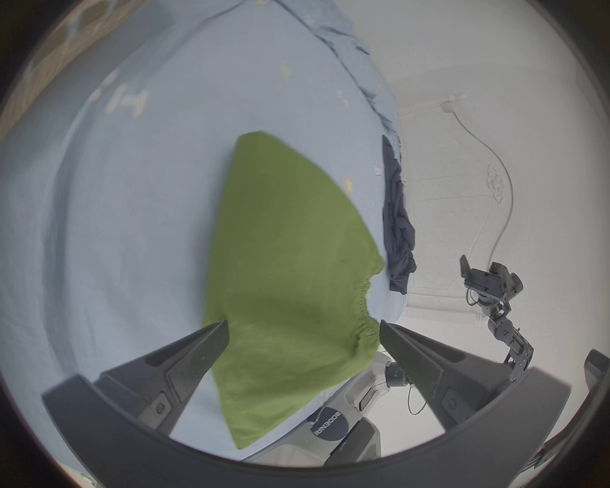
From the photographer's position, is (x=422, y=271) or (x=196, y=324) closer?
(x=196, y=324)

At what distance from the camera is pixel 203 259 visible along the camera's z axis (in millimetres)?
114

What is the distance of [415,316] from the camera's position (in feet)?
2.52

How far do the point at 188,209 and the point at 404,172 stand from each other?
45.38 inches

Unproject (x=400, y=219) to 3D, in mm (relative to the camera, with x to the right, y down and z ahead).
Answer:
(318, -84, 498)

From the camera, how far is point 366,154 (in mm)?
390

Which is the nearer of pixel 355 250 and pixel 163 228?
pixel 163 228

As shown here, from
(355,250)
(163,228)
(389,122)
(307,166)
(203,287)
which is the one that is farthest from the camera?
(389,122)

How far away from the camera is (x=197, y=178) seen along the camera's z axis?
0.354ft

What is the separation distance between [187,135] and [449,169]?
3.815 feet

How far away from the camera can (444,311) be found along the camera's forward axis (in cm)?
67.0

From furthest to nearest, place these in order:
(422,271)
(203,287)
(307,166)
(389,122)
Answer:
(422,271) → (389,122) → (307,166) → (203,287)

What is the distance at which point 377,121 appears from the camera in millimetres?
551

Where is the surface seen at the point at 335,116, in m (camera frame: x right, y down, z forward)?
(0.063, -0.259, 0.281)

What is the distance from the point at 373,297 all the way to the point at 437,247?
0.65 m

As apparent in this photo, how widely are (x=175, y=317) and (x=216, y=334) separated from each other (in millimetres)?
52

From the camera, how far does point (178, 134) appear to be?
0.304 ft

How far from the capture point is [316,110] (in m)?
0.23

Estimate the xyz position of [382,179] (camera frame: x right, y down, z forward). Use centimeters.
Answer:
(26.1, -21.7, 50.0)

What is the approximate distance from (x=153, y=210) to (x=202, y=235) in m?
0.04

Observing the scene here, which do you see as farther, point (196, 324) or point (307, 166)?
point (307, 166)

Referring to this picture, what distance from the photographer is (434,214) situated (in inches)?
30.17

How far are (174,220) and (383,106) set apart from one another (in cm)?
83.5
